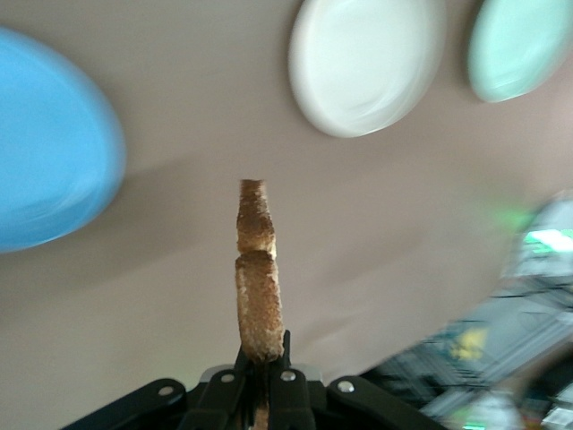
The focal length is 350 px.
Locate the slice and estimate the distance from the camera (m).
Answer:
[256,270], 0.137 m

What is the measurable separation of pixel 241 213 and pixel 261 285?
0.135 ft

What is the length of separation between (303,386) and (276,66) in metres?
0.362

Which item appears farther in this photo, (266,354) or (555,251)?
(555,251)

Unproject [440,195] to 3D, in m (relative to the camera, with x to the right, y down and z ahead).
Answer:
(0.276, -0.042, 0.629)

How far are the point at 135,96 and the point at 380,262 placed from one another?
0.488 meters

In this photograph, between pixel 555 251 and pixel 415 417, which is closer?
pixel 415 417

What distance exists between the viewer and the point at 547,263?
0.863 m

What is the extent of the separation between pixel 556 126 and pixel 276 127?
604 millimetres

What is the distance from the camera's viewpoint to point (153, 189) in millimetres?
399

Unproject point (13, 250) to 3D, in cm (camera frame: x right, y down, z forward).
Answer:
(-29.3, 3.4, 36.5)

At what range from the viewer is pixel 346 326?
0.701 metres

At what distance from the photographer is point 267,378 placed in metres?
0.130

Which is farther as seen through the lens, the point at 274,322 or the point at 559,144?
the point at 559,144

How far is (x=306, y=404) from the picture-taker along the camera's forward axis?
0.096m

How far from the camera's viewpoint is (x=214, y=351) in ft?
1.877

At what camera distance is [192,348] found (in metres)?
0.546

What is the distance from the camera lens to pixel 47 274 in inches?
15.50
